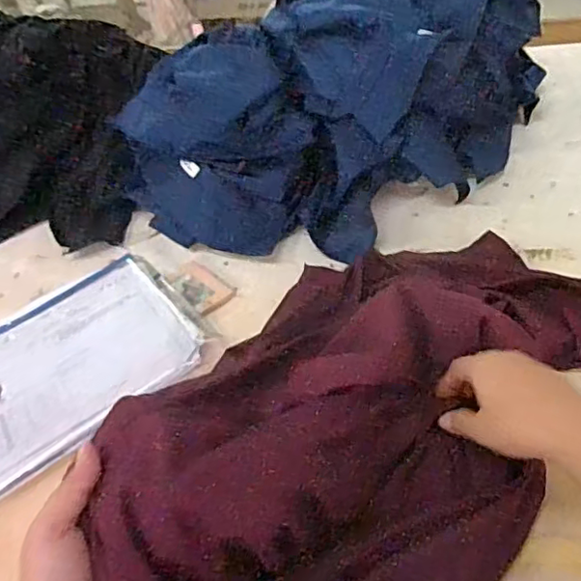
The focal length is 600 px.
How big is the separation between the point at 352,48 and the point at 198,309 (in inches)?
16.12

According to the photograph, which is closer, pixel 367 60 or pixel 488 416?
pixel 488 416

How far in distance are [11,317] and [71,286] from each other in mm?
74

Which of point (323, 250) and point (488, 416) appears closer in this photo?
point (488, 416)

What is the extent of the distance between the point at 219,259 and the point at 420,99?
1.108 feet

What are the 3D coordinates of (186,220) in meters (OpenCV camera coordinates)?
(-0.129, -0.093, 0.833)

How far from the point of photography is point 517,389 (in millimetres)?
381

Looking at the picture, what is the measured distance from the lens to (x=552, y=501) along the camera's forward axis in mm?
445

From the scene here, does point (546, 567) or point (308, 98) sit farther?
point (308, 98)

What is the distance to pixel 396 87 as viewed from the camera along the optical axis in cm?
78.5

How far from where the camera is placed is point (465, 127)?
2.632 feet

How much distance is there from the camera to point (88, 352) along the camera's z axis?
0.686m

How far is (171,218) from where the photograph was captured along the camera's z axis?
85.1 cm

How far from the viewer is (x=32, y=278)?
86.0cm

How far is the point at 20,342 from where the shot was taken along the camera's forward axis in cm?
73.8

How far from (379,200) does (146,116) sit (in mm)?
360

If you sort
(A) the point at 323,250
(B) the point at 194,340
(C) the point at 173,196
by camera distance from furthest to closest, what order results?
1. (C) the point at 173,196
2. (A) the point at 323,250
3. (B) the point at 194,340

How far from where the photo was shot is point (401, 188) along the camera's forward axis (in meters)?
0.796

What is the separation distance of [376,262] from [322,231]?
0.384 feet

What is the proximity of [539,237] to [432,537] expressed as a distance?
1.355ft

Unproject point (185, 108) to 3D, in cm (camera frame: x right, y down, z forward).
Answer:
(-13.4, -25.0, 86.5)

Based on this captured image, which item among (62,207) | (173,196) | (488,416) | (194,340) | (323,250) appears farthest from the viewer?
(62,207)

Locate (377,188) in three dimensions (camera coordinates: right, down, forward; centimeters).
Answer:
(12.1, -13.6, 78.9)
